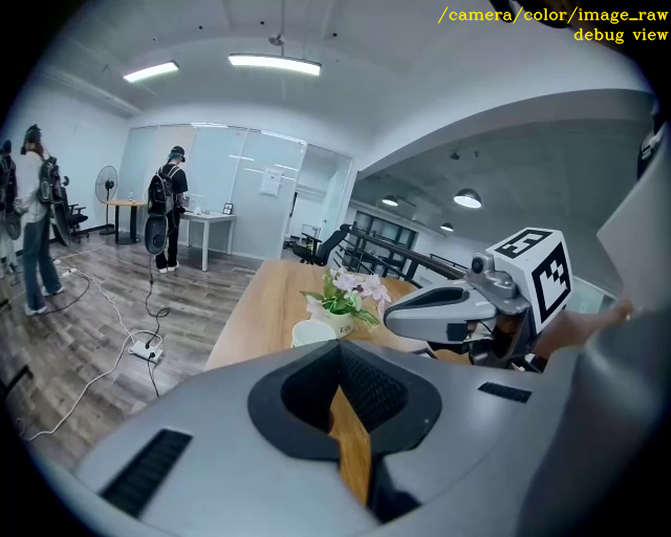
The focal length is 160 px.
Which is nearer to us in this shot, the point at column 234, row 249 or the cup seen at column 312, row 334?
the cup seen at column 312, row 334
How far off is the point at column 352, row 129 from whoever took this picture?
approx. 2.56 m
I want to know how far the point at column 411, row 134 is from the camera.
approx. 1.42 m
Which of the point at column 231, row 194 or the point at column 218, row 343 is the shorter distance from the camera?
the point at column 218, row 343
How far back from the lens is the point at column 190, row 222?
approx. 2.36 m
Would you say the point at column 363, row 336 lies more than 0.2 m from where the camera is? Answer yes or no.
yes
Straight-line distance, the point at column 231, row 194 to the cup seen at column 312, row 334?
approx. 3.22 m
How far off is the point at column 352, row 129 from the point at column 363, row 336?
approx. 3.59 m
